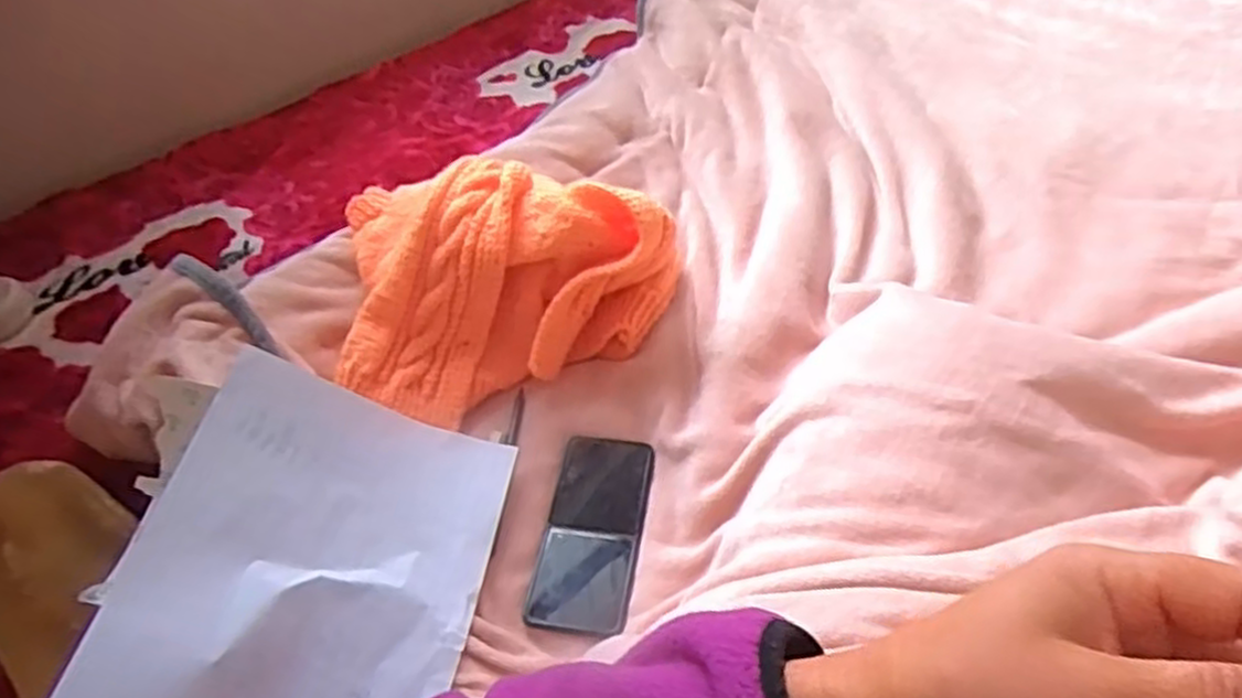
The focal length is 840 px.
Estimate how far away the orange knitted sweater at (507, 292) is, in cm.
70.1
